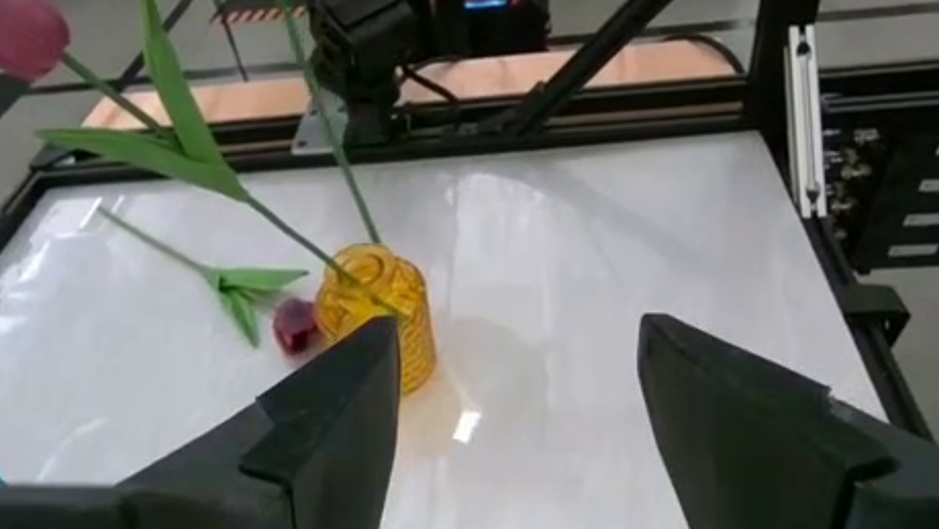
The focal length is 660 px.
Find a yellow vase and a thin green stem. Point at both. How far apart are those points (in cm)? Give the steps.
Yellow vase: pixel (390, 274), depth ≈ 41.7 cm
Thin green stem: pixel (105, 213), depth ≈ 66.3 cm
Difference across the image ≈ 31.6 cm
Depth difference = 66.3 - 41.7 = 24.6 cm
Straight-line distance = √(difference across the image² + depth difference²) = √(31.6² + 24.6²) = 40.0 cm
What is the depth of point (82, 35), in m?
3.230
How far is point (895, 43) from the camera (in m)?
2.197
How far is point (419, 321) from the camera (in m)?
0.428
